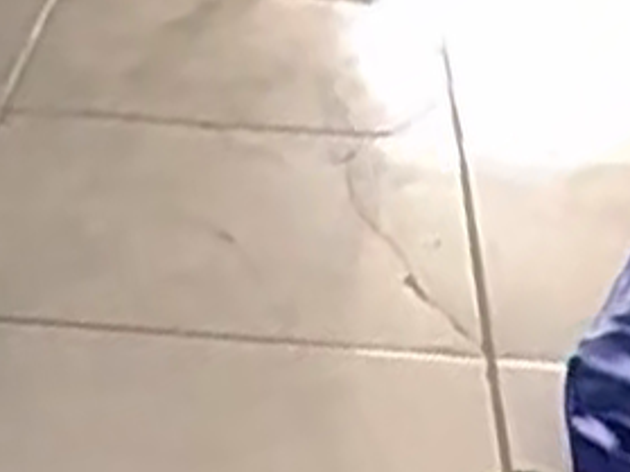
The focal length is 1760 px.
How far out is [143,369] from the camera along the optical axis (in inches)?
47.22

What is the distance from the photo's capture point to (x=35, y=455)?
1.082m

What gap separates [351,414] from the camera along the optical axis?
114.7cm

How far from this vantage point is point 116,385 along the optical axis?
1.187 metres

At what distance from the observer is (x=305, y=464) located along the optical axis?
1.089 m

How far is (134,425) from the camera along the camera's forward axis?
1.122 metres

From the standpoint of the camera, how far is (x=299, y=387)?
1187 millimetres

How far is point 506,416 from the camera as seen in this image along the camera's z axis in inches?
44.63

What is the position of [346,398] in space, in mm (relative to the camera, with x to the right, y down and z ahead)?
(21, 108, 1164)

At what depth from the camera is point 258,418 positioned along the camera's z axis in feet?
3.739
